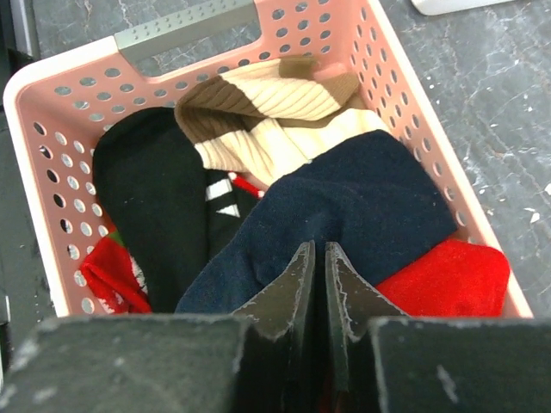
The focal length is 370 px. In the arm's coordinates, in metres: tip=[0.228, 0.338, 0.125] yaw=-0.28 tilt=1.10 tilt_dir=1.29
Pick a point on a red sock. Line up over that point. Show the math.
Red sock: at (451, 284)
Where the gripper would land: (319, 266)
Gap right in the picture ≈ 0.057 m
Gap up in the picture ≈ -0.014 m
Picture right, in the arm's axes = (cos(yaw), sin(yaw)) = (cos(-0.28), sin(-0.28)) = (0.961, -0.276)
Picture up, in the arm's axes = (-sin(yaw), cos(yaw)) = (0.276, 0.961)
Move = gap right × picture right + gap up × picture up = 0.057 × (0.961, -0.276) + (-0.014) × (0.276, 0.961) = (0.051, -0.029) m
Goal = tip + move = (0.228, 0.338) + (0.051, -0.029) = (0.279, 0.309) m
Length of the move = √(0.051² + (-0.029)²) = 0.059 m
Lined up before the move (within 0.02 m)? 0.059 ≥ 0.02, so no
